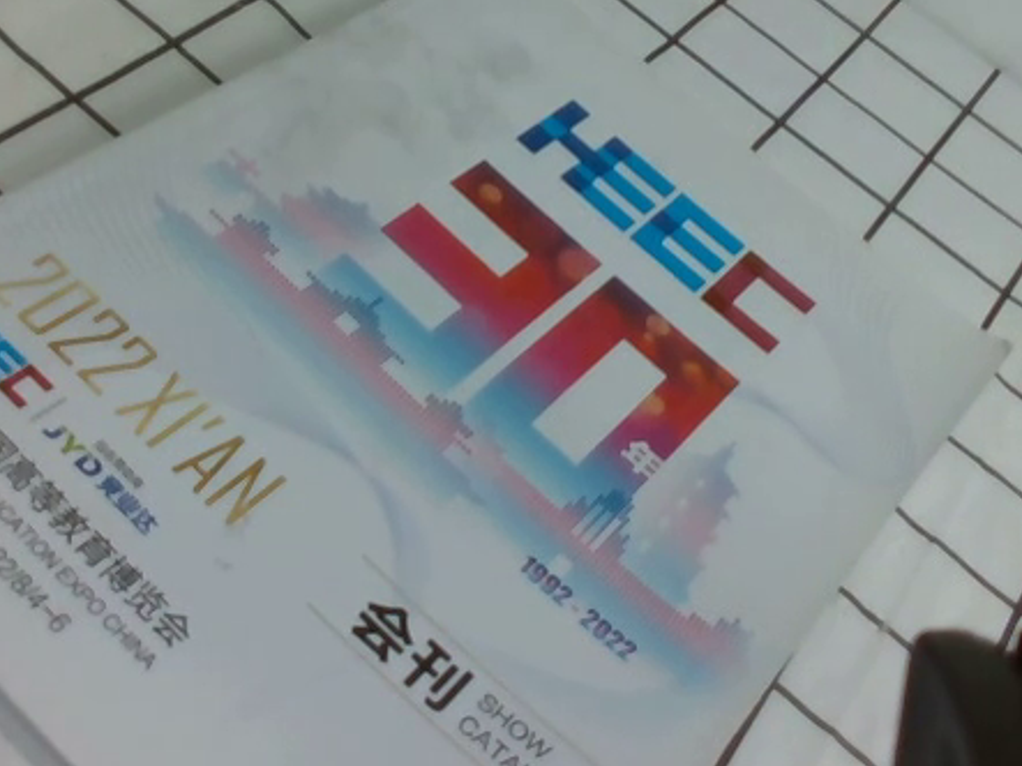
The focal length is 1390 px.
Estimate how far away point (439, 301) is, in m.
0.377
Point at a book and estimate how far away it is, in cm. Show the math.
Pixel: (386, 444)
Opposite edges: (30, 185), (732, 733)
Apparent size = √((732 - 30)² + (733 - 185)²) = 891 px
Physical size ≈ 21.8 cm
Distance = focal length · physical size / apparent size = 1390 · 21.8 / 891 = 34.0 cm
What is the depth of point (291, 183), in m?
0.382
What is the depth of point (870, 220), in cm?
47.3
